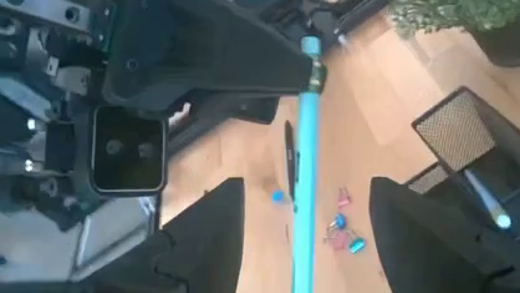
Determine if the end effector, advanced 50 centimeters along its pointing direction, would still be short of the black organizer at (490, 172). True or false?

False.

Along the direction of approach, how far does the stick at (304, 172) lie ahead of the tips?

Close to 3 centimeters.

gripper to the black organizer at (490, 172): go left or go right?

Right.

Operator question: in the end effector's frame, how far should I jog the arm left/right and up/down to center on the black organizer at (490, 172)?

Shift 18 centimeters right and 11 centimeters down.

